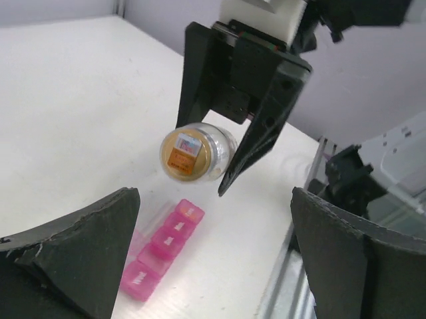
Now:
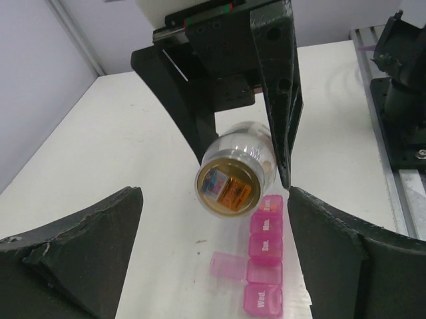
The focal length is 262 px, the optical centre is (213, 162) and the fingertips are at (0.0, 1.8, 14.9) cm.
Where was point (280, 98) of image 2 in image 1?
[261, 129]
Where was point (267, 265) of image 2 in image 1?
[158, 256]
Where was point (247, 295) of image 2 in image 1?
[130, 269]
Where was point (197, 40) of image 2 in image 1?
[239, 50]
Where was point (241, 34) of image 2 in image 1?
[268, 69]
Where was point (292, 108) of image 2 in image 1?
[263, 144]
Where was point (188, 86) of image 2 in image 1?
[209, 76]
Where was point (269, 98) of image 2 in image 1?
[254, 124]
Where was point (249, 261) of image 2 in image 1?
[148, 244]
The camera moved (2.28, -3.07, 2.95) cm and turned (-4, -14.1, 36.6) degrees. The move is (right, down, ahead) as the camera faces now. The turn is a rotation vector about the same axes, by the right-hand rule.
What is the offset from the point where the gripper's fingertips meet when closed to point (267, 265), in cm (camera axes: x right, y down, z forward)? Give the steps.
Match in image 1: (158, 256)
Lens distortion: small
Corrected for the turn = (158, 256) rotated by (4, 14.1, -36.6) degrees = (279, 231)
Shift in y = 231 - 265 = -34 px
Pixels from centre = 231 - 162 = 69 px
Depth = (focal length × move down - pixels from centre × move ahead) / shift = (262 × (-3.07) - 69 × 2.95) / (-34) = (-804.34 - 203.55) / (-34) = -1007.89 / (-34) = 29.6 cm
Right of the camera = (x - centre x) × depth / focal length = (267 - 213) × 29.6 / 262 = 6.1 cm
Down from the camera = (y - centre y) × depth / focal length = (265 - 162) × 29.6 / 262 = 11.6 cm
Offset = (right, down, depth) - fingertips = (6.1, 11.6, 29.6) - (0.0, 1.8, 14.9) = (6.1, 9.8, 14.7) cm
Is that point where the fingertips would close? no
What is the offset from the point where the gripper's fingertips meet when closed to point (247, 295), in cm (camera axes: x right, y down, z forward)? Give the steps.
Match in image 1: (130, 269)
Lens distortion: small
Corrected for the turn = (130, 269) rotated by (4, 14.1, -36.6) degrees = (264, 255)
Shift in y = 255 - 295 = -40 px
Pixels from centre = 255 - 162 = 93 px
Depth = (focal length × move down - pixels from centre × move ahead) / shift = (262 × (-3.07) - 93 × 2.95) / (-40) = (-804.34 - 274.35) / (-40) = -1078.69 / (-40) = 27.0 cm
Right of the camera ≈ 3.6 cm
Down from the camera ≈ 13.9 cm
Offset = (right, down, depth) - fingertips = (3.6, 13.9, 27.0) - (0.0, 1.8, 14.9) = (3.6, 12.1, 12.1) cm
Is that point where the fingertips would close? no
